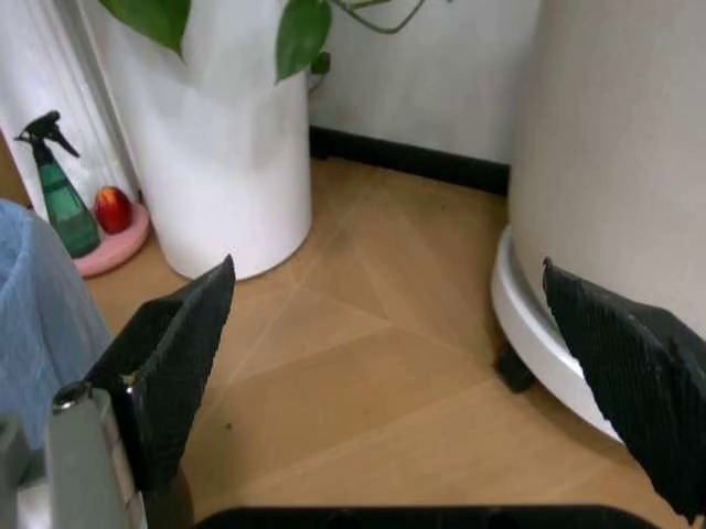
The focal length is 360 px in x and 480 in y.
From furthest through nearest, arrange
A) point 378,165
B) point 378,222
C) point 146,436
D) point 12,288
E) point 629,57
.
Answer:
point 378,165
point 378,222
point 629,57
point 12,288
point 146,436

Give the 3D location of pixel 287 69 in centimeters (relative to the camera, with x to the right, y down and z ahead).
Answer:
(-8.0, -18.1, 43.5)

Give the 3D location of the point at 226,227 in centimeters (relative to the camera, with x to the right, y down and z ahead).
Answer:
(-23.3, -5.5, 66.0)

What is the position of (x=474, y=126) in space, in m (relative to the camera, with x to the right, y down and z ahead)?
(0.305, -0.262, 0.883)

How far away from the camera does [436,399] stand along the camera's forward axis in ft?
1.787

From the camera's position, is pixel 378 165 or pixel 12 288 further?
pixel 378 165

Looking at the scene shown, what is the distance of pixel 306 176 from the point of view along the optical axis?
0.760m

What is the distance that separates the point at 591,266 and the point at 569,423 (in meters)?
0.224

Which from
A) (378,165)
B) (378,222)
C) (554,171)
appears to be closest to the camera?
(554,171)

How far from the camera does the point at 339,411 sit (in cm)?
53.6

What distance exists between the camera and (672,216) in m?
0.311

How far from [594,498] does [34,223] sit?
23.84 inches

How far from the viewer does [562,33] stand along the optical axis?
380 millimetres

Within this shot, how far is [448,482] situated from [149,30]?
56.6 cm

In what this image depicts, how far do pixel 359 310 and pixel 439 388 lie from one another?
0.613 feet

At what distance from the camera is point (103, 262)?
0.748 meters

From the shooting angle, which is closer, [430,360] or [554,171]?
[554,171]

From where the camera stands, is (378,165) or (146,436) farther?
(378,165)

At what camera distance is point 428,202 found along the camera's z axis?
90.3 centimetres

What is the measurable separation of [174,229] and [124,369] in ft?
2.228

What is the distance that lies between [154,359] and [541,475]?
527 mm

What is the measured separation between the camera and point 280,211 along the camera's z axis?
0.707 metres

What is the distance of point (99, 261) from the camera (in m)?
0.747
